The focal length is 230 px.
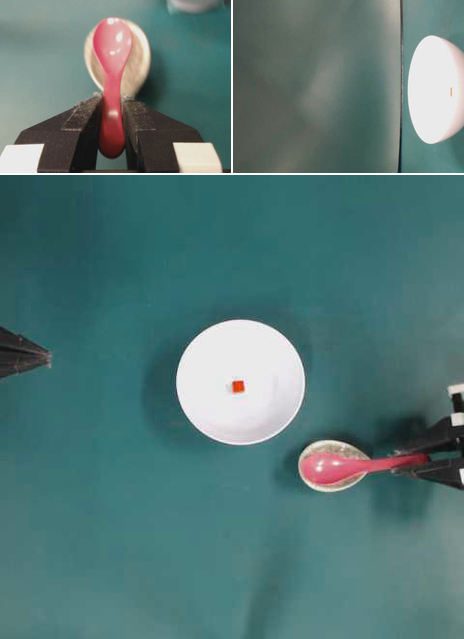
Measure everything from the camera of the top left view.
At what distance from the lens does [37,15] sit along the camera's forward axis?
1.090ft

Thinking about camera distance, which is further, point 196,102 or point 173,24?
point 173,24

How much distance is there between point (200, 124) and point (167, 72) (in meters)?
0.065

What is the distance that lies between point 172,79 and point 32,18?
0.216 m

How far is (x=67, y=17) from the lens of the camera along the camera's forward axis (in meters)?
0.318

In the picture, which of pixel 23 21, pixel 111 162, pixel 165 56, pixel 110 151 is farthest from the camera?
pixel 23 21

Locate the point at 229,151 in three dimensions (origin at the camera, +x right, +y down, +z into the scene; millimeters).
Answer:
(93, 50, 189)

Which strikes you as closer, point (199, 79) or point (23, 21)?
point (199, 79)

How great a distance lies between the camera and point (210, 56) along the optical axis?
24.7cm

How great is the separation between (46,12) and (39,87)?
5.13 inches

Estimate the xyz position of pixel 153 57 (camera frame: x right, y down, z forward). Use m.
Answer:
(0.043, -0.035, 0.258)

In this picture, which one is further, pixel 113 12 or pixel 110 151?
pixel 113 12

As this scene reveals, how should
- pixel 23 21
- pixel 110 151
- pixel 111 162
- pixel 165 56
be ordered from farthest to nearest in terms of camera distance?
pixel 23 21 → pixel 165 56 → pixel 111 162 → pixel 110 151

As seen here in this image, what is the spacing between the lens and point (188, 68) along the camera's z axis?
0.243 metres

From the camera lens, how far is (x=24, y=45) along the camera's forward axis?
0.302 m

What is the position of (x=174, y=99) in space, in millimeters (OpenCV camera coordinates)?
(58, 9, 225)

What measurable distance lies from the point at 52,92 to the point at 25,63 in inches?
2.46

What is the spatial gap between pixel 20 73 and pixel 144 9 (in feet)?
0.572

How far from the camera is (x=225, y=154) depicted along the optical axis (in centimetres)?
18.8

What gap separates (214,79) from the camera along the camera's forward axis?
231mm

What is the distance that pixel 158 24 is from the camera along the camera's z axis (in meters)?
0.284

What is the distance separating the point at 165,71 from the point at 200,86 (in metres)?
0.038

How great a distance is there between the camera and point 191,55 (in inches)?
9.91
